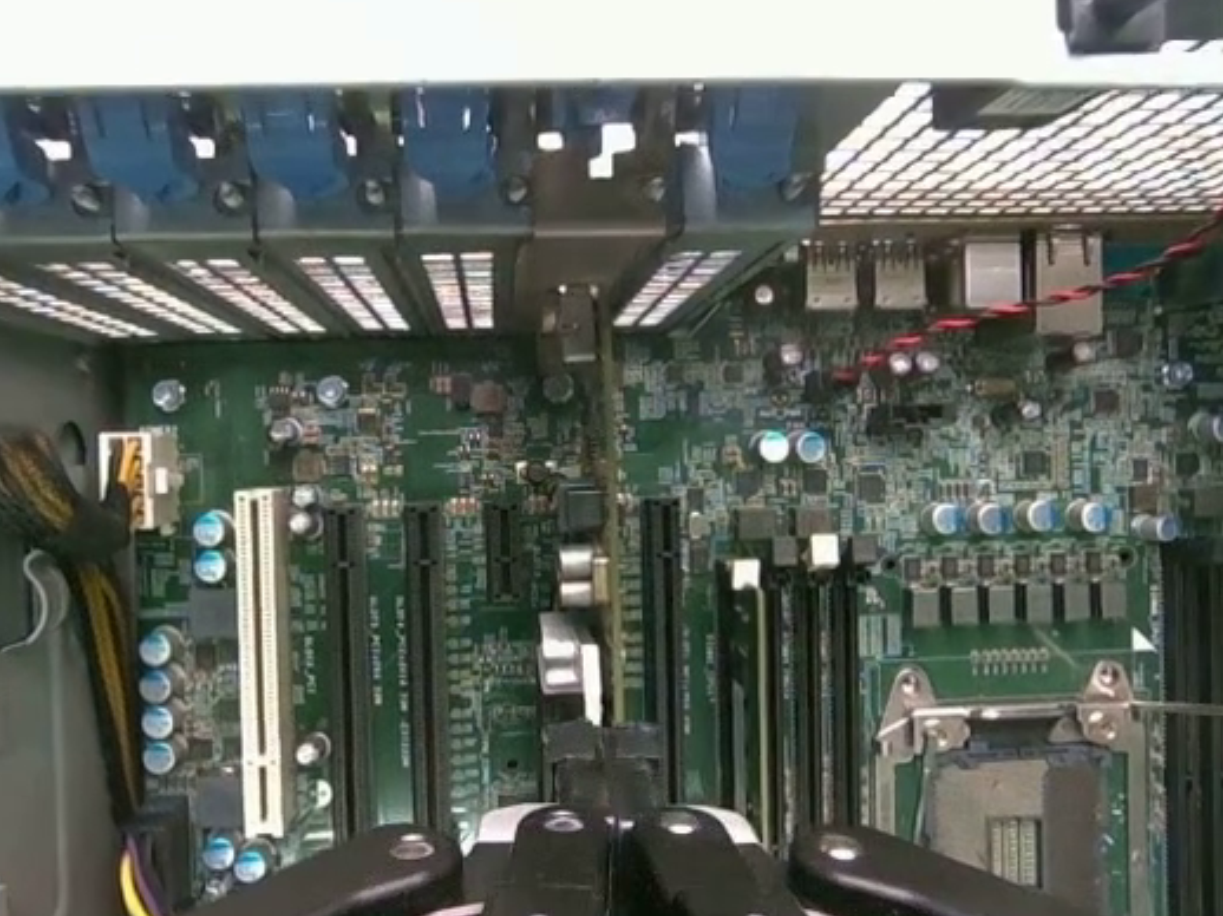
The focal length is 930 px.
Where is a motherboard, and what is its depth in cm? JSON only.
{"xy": [872, 586], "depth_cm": 24.8}
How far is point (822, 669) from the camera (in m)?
0.25
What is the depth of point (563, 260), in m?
0.16
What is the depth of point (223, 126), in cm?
12.8
